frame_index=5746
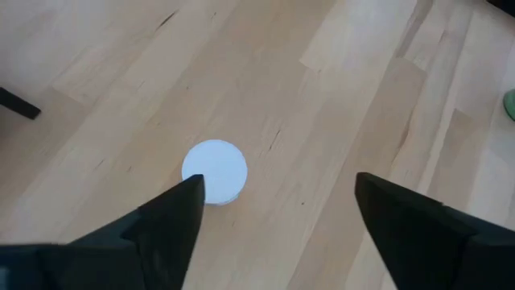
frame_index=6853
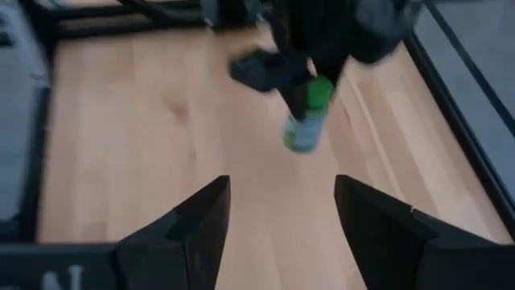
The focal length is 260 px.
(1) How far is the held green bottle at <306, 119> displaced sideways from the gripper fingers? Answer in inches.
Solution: From here, 2.0 inches to the right.
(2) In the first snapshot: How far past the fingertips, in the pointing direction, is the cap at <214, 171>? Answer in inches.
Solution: Roughly 2.6 inches ahead of the tips.
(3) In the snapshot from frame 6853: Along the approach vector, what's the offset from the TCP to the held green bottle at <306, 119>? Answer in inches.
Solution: Looks like 8.5 inches.
